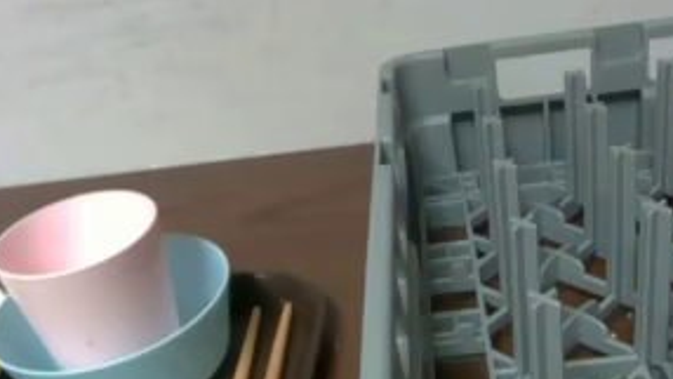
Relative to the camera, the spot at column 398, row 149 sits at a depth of 407 mm.
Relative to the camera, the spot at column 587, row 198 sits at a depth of 456 mm.
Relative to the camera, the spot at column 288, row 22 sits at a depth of 592 mm.
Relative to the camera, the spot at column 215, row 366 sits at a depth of 385 mm.
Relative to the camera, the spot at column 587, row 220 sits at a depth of 435 mm.
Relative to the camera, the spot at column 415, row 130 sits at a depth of 497 mm.
